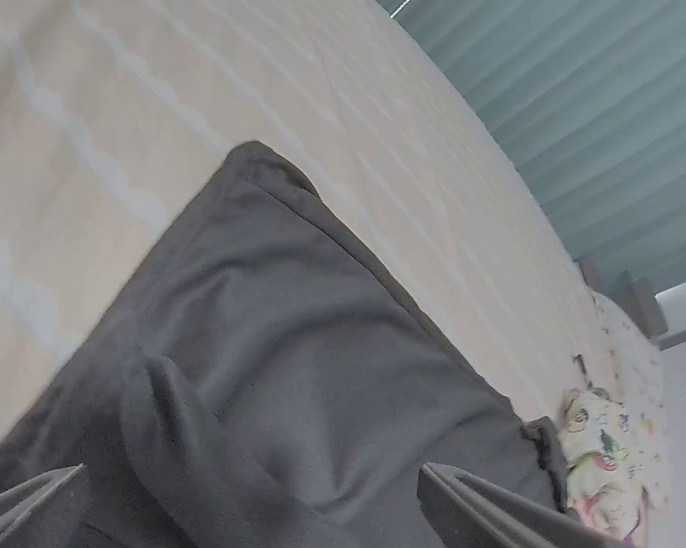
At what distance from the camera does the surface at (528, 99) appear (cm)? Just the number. 133.6
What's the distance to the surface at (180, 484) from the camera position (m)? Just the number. 0.114
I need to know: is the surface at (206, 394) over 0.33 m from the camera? no
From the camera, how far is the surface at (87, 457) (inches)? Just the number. 3.8
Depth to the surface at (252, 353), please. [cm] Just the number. 16.3
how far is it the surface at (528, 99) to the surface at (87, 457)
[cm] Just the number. 166.2
